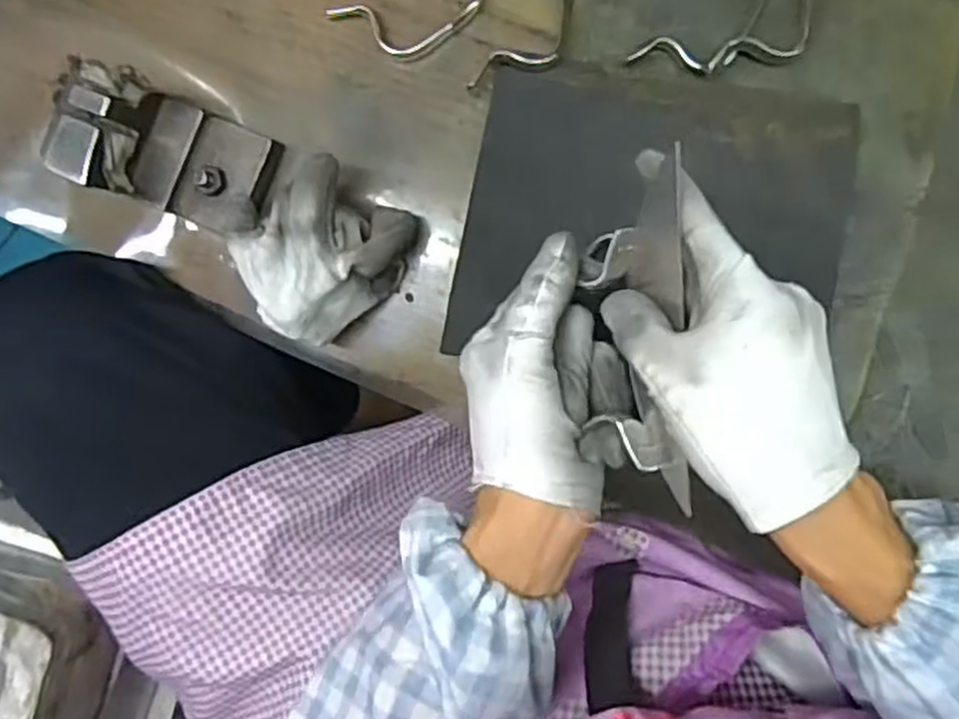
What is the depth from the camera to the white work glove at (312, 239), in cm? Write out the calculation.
Opposite edges: (268, 327), (407, 211)
Physical size across the view ≈ 9.8 cm
Size in the image = √((407 - 268)² + (327 - 211)²) = 181 px
Focal length ≈ 790 px
Distance from the camera = focal length × physical size / size in the image = 790 × 9.8 / 181 = 42.8 cm
